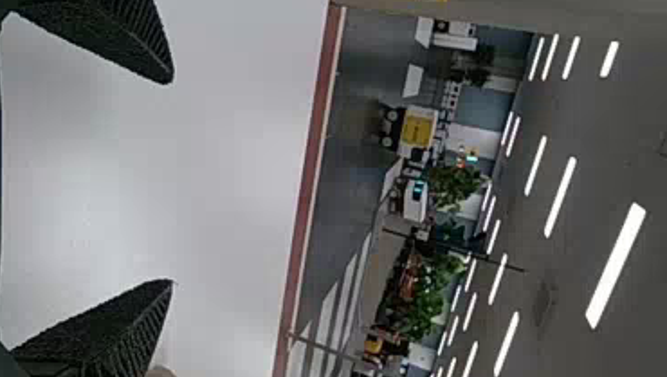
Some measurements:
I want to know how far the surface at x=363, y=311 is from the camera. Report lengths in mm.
roughly 8191 mm

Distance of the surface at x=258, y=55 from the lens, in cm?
roughly 39.5 cm

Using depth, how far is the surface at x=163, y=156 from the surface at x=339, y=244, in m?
roughly 4.590 m

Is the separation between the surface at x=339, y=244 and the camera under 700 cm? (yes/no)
yes

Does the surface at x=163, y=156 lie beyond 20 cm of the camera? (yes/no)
yes

